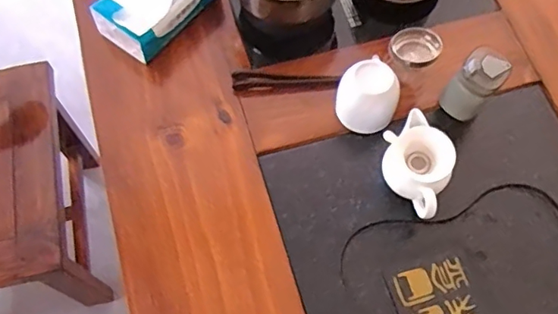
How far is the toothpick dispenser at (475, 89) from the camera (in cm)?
62.6
